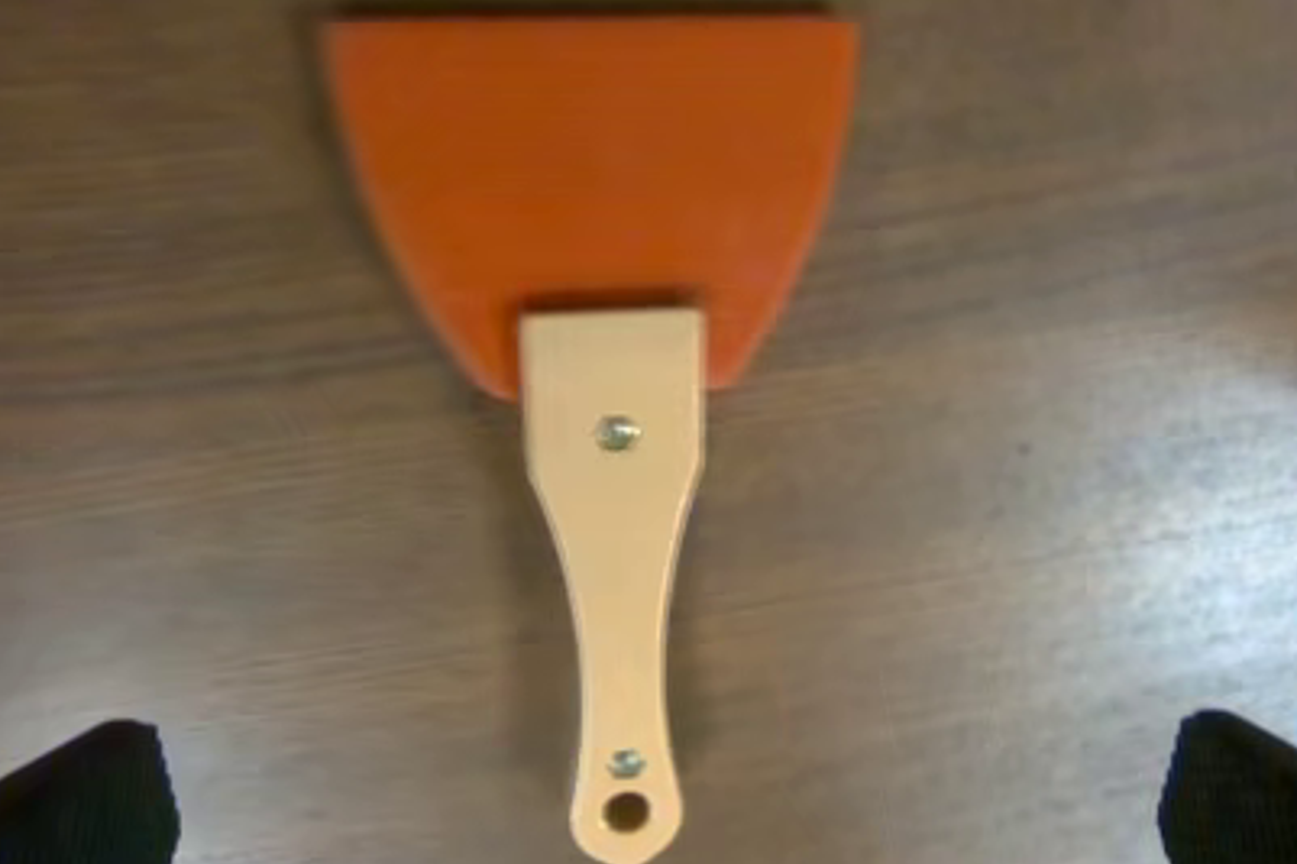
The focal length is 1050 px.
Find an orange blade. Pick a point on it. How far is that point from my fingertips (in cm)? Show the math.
Where the fingertips would meet: at (665, 772), depth ≈ 9.5 cm
Orange blade: at (596, 153), depth ≈ 19.4 cm
Forward = object depth − fingertip depth = 19.4 − 9.5 = 9.9 cm
Right of the fingertips ≈ -1.4 cm
Down from the fingertips ≈ -7.9 cm
Distance = √(forward² + right² + down²) = √(9.9² + (-1.4)² + (-7.9)²) = 12.7 cm
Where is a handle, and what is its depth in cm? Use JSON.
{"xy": [612, 364], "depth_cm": 19.8}
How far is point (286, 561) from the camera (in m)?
0.218
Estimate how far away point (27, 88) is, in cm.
18.6
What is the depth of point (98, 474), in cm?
20.8
